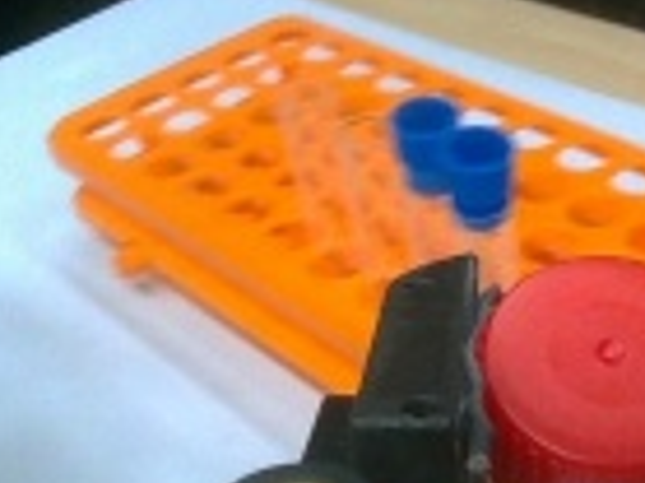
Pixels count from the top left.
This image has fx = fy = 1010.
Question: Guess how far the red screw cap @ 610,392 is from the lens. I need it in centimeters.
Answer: 7.2

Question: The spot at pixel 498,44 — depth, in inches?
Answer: 21.5

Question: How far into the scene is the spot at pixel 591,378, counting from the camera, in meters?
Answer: 0.073

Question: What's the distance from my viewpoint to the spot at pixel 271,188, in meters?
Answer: 0.347

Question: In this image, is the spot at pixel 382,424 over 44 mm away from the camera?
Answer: Yes

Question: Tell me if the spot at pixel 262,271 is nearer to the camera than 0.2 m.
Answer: No

